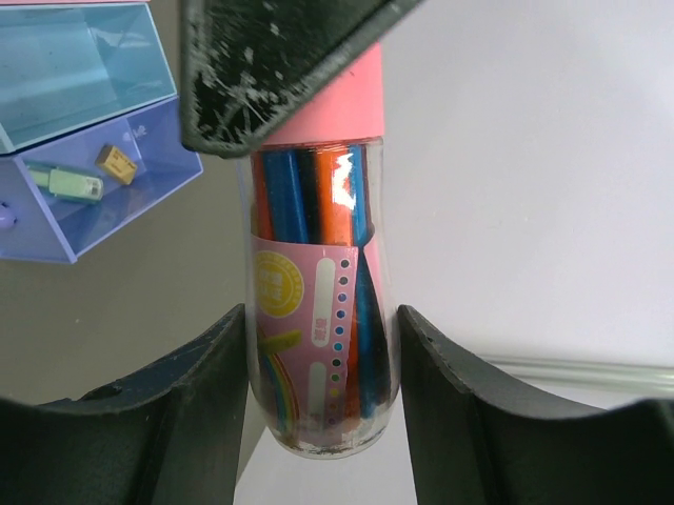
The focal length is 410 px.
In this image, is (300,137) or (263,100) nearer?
(263,100)

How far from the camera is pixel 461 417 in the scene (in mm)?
74

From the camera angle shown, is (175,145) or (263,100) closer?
(263,100)

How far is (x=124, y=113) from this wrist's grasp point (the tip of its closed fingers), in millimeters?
276

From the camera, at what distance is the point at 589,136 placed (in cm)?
50.3

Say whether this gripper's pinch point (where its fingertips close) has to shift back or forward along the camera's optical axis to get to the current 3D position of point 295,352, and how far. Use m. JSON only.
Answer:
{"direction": "back", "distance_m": 0.036}

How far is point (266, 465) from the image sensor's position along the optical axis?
650 mm

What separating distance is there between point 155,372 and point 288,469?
2.088 ft

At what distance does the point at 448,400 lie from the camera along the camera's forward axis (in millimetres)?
83

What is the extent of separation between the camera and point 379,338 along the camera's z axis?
0.119 metres

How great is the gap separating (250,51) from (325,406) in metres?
0.091

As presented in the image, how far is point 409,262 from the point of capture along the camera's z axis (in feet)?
2.230

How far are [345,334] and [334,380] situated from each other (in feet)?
0.045

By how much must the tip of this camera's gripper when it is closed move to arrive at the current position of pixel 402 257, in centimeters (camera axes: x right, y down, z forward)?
(11.2, -1.8, 52.8)

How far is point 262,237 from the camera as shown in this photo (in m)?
0.109

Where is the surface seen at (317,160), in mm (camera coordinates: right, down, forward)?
(-5, -23, 101)

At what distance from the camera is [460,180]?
0.580 meters

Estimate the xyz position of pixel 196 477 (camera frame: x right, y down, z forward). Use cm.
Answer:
(-2.8, 4.3, 8.0)

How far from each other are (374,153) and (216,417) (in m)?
0.076

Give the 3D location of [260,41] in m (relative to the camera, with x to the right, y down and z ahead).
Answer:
(-0.013, -0.036, 0.069)

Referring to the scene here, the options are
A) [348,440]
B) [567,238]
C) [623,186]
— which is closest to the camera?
[348,440]

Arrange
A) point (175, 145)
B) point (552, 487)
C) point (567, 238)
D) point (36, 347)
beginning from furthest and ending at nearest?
point (567, 238), point (175, 145), point (36, 347), point (552, 487)

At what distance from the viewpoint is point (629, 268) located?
575 millimetres

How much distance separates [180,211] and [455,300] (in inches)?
17.92

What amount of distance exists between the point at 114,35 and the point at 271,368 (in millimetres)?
373

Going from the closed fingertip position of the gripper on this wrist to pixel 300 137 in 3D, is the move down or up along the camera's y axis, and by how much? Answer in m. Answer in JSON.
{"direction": "up", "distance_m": 0.048}
